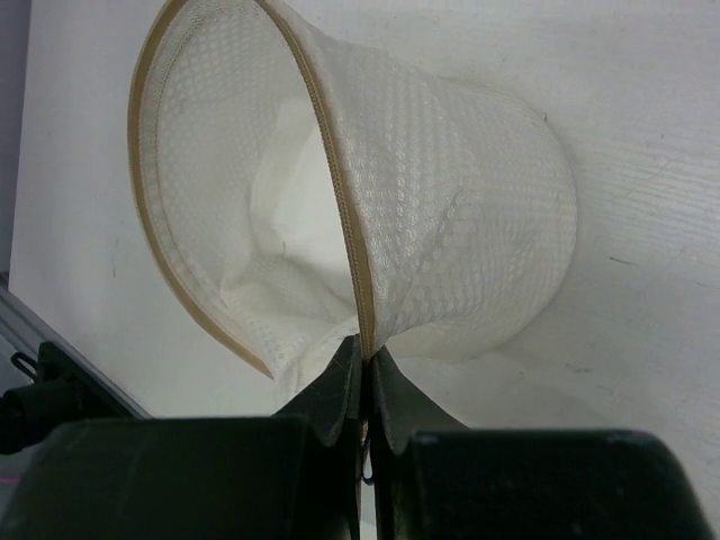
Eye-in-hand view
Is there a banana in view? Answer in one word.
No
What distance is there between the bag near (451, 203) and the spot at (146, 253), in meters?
0.376 m.
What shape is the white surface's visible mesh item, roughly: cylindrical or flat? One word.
Cylindrical
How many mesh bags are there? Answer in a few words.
Just one
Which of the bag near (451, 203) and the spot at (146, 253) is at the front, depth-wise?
The bag near (451, 203).
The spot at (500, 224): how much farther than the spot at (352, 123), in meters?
0.048 m.
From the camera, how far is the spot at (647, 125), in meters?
0.203 m.
